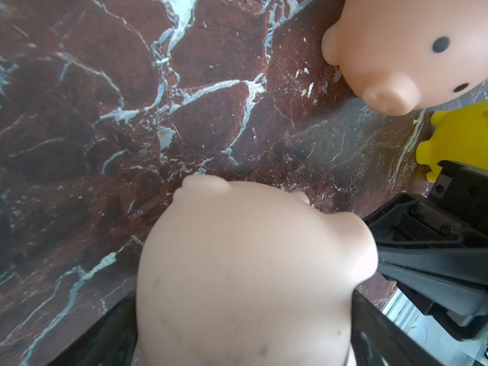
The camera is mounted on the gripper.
If someone blew on the yellow piggy bank at pixel (471,141) from the side facing away from the middle of the photo, which way would it drift in the image, left or right?
=> left
With +z pointing forward from the camera, does the peach-pink piggy bank at pixel (414,52) have the greater z coordinate compared with the yellow piggy bank at pixel (471,141)?
=> no
Are both of these false from the camera's view: 'the yellow piggy bank at pixel (471,141) is left of the gripper' and 'the gripper is right of the yellow piggy bank at pixel (471,141)'?
=> yes
